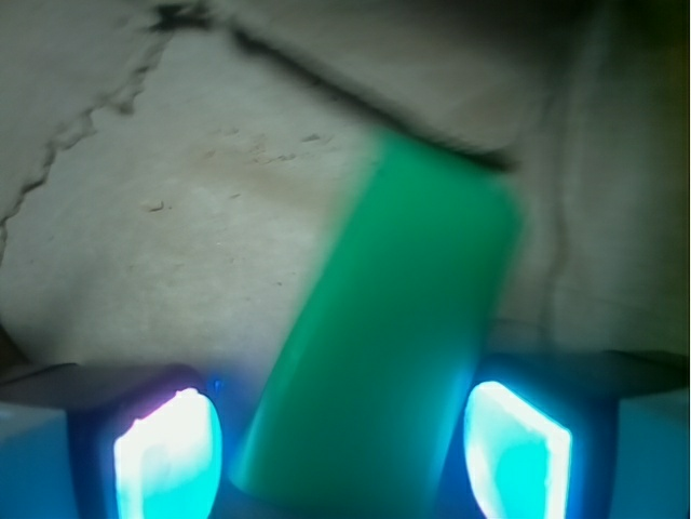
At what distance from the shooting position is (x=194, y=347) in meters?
0.07

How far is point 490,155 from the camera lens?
7.7 centimetres

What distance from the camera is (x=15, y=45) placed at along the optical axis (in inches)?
2.90

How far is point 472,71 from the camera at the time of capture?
7.8cm

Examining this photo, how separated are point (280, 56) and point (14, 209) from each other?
0.214ft

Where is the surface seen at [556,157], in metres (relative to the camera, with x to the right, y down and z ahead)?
(0.052, -0.024, 0.078)

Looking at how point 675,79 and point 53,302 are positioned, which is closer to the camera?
point 53,302

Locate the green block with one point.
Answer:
(395,335)

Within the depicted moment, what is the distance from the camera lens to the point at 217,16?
0.254 ft

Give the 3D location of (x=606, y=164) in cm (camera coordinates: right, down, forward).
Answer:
(6.7, -2.4, 8.0)

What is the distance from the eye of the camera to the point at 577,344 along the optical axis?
0.08 metres

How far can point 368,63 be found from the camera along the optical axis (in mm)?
77

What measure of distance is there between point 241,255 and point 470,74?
0.212ft

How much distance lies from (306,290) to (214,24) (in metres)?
0.06

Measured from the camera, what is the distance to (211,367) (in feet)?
0.22

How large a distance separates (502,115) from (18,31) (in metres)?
0.12
